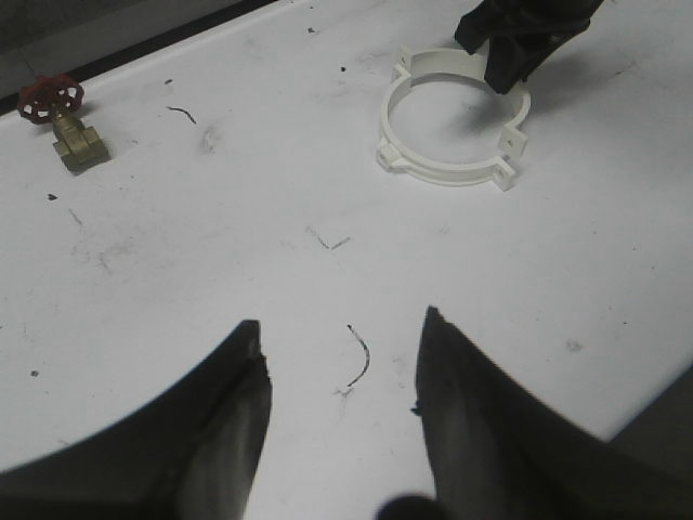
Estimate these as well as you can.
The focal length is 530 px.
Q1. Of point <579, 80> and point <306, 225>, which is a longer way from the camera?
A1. point <579, 80>

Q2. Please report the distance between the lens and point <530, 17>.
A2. 36.5 centimetres

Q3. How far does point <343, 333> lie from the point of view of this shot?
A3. 35.9 centimetres

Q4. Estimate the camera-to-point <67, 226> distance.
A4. 40.6 centimetres

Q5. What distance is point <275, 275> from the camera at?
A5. 38.2 centimetres

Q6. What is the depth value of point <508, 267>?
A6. 38.5 centimetres

